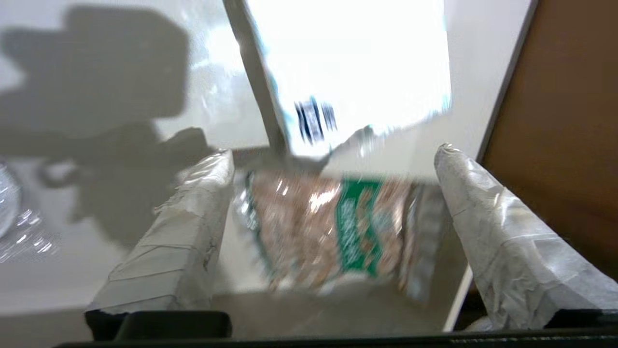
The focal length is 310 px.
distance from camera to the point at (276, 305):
0.44 metres.
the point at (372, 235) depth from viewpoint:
0.42 metres.
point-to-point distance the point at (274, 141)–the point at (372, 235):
0.19 metres.
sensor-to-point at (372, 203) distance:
0.42 metres.
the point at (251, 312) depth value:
0.42 metres.
